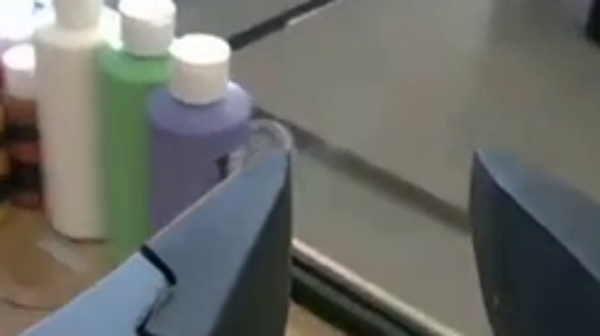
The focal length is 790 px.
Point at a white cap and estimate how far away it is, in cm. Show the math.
Pixel: (198, 52)
Endpoints: (200, 35), (200, 103)
Span in pixels = 103 - 35 = 68 px
Actual span ~ 3.1 cm
Distance from the camera = focal length * actual span / span in pixels = 790 * 3.1 / 68 = 36.0 cm
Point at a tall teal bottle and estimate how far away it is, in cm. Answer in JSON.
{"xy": [135, 62], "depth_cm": 39.1}
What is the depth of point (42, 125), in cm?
45.0
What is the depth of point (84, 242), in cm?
47.6
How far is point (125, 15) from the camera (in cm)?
38.4
